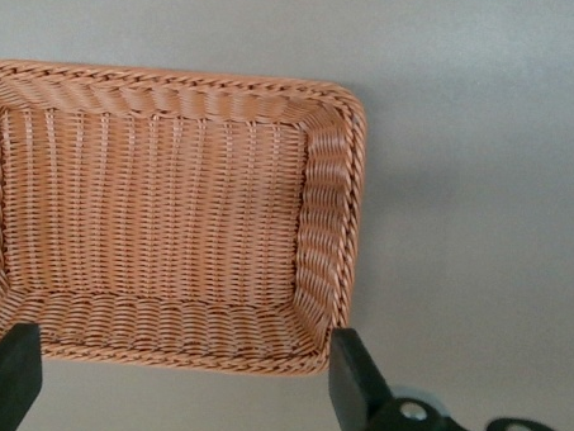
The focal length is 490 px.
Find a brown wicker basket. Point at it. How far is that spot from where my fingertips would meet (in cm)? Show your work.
Where the fingertips would meet: pixel (186, 354), depth: about 16.4 cm
Brown wicker basket: pixel (164, 217), depth: about 45.1 cm
Forward = object depth - fingertip depth = 45.1 - 16.4 = 28.7 cm
Right of the fingertips: about -3.8 cm
Down from the fingertips: about -1.8 cm
Straight-line distance = sqrt(forward^2 + right^2 + down^2) = sqrt(28.7^2 + (-3.8)^2 + (-1.8)^2) = 29.0 cm
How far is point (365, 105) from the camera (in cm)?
43.7
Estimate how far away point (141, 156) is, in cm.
44.1
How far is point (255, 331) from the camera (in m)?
0.440
